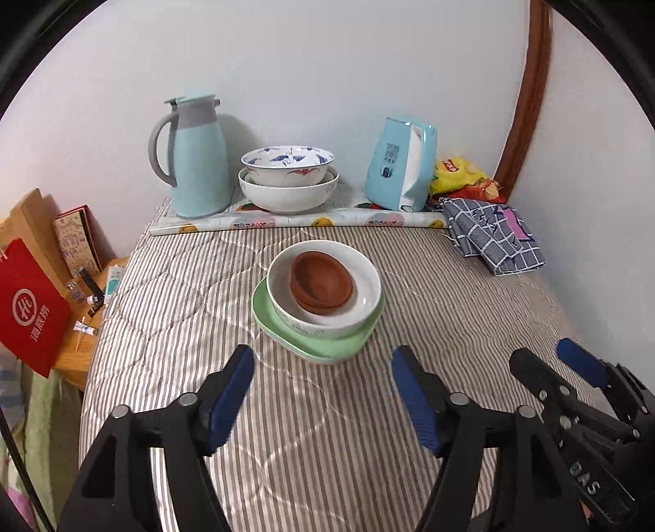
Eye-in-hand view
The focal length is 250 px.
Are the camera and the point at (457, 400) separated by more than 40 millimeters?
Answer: Yes.
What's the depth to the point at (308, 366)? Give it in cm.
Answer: ~27.5 centimeters.
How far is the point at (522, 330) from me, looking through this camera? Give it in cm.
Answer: ~33.4 centimeters.
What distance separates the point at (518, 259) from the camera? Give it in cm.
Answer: ~44.8 centimeters.
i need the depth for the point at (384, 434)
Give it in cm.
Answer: ~22.5 centimeters.
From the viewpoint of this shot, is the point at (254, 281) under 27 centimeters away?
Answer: No.
